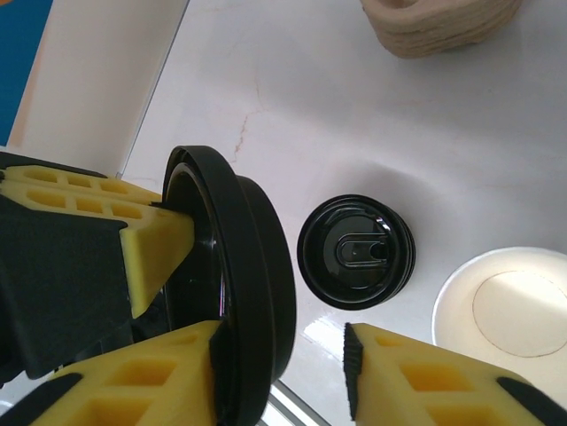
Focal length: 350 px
How far is the cup at [505, 306] from my fingertips, in centimeters? A rough figure will do. Leave out the unit. -> 24
